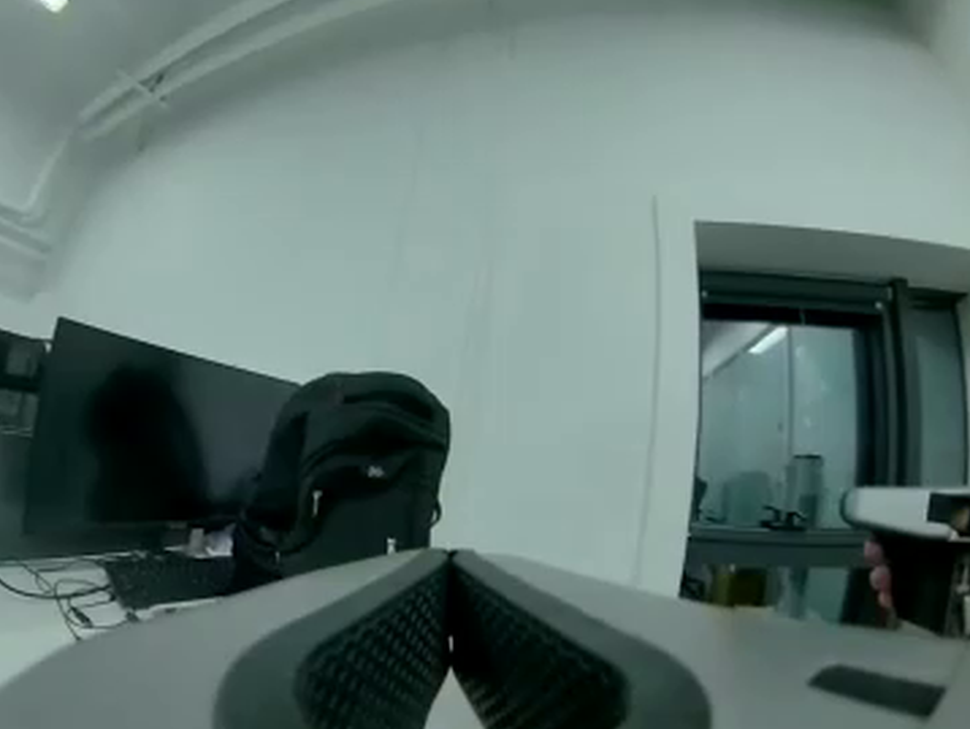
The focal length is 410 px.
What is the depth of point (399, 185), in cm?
139.4
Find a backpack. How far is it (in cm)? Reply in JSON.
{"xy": [350, 481], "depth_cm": 58.8}
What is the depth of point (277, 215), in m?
1.58
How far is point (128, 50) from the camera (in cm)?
200.4
